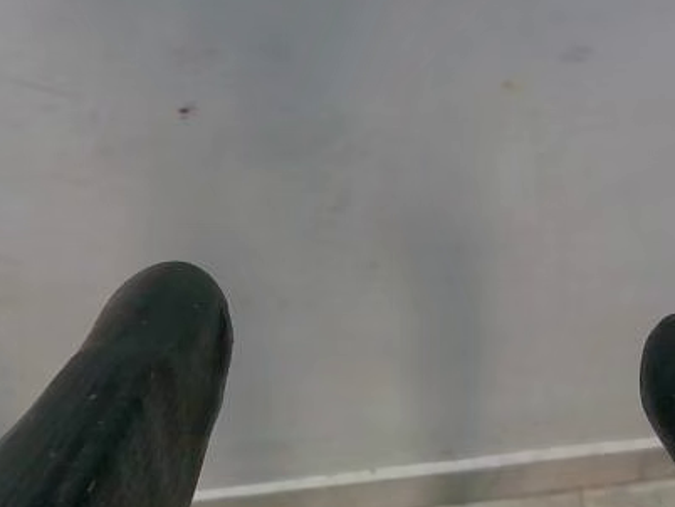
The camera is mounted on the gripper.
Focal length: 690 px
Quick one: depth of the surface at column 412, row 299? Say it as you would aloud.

Thirty-four inches.

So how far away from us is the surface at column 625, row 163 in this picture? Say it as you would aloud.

Thirty-one inches.

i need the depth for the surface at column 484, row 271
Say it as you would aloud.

Thirty-three inches.

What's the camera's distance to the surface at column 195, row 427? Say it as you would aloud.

Three inches.

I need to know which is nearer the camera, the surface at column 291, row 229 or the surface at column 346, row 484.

The surface at column 291, row 229.

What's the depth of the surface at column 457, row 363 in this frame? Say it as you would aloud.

Thirty-six inches.

